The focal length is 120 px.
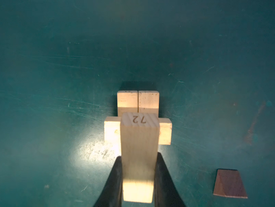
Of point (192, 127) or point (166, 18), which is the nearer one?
point (166, 18)

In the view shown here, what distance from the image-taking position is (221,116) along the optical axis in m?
0.159

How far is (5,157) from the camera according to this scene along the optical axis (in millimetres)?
166

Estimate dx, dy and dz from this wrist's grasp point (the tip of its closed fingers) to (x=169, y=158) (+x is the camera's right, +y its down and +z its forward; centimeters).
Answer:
(5.0, 2.8, 7.4)

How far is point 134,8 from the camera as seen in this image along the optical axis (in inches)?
4.93

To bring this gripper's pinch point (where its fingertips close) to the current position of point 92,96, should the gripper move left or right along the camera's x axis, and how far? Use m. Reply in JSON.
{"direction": "left", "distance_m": 0.053}

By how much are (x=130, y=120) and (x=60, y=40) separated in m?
0.133

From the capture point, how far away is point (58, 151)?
16.5cm

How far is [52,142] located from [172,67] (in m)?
0.190

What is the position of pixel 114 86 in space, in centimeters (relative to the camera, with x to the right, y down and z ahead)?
(-3.0, -2.1, 14.6)

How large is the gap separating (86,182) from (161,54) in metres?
0.201

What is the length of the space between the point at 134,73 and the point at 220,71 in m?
0.106

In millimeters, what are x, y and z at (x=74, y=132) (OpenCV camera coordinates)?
(-88, 38, 159)

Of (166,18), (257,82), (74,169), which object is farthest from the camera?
(74,169)

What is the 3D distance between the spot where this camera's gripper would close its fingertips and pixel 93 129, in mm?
84

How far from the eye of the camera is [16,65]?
5.37 inches

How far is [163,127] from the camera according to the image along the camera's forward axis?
129 mm

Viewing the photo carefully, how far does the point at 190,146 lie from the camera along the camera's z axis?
0.552 ft

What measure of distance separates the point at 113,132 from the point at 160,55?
0.334ft

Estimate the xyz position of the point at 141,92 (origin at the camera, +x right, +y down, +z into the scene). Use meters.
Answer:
(0.004, -0.013, 0.136)

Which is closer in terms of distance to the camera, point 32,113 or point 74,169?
point 32,113

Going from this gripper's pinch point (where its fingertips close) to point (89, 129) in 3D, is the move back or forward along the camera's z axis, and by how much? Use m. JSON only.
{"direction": "forward", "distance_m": 0.062}

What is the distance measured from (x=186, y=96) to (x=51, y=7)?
0.191m

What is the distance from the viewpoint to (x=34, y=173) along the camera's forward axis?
17.3 centimetres

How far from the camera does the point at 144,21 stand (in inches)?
5.08

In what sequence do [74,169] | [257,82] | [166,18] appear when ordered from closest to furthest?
[166,18] < [257,82] < [74,169]

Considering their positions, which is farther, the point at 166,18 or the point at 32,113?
the point at 32,113
